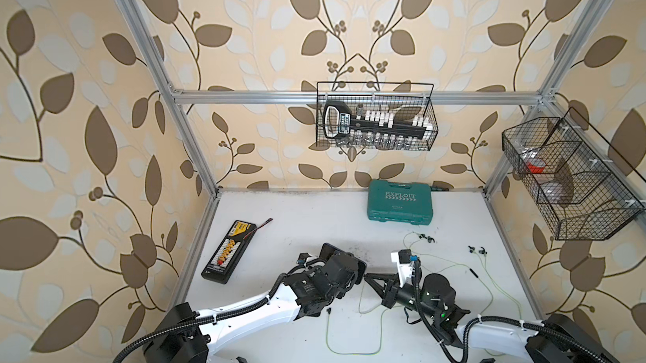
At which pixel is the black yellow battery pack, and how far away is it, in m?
(222, 265), 0.957 m
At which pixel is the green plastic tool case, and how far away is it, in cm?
(412, 203), 112.7 cm
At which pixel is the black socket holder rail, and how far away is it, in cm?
(368, 127), 84.8 cm
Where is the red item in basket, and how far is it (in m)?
(536, 165), 0.822 m
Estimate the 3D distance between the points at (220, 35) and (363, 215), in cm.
74.8
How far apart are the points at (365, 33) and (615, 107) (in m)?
0.661
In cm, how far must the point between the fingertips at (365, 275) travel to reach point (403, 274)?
11.4
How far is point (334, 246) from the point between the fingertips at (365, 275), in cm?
12.1
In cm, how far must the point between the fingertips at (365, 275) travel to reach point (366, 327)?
18.5
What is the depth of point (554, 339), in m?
0.490
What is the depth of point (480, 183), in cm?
124.7
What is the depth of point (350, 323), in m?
0.880
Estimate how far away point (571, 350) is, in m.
0.484
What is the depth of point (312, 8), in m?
0.768
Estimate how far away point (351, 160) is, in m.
1.164
